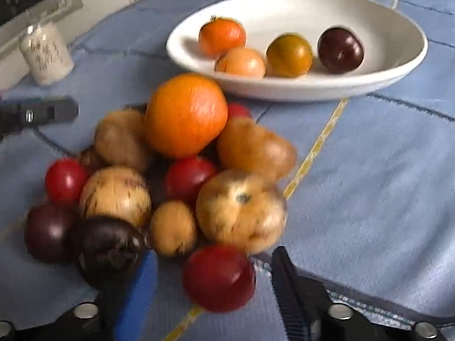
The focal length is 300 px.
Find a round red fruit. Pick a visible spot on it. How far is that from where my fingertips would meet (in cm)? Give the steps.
Where the fingertips would meet: at (217, 261), depth ≈ 12.9 cm
Round red fruit: at (219, 276), depth ≈ 12.1 cm
Ahead = object depth - fingertip depth = 12.1 - 12.9 = -0.8 cm
Right of the fingertips ≈ 0.1 cm
Down from the fingertips ≈ 0.4 cm
Straight-line distance = √(ahead² + right² + down²) = √((-0.8)² + 0.1² + 0.4²) = 0.9 cm
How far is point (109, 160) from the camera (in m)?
0.182
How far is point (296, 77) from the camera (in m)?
0.226
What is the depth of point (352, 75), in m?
0.231
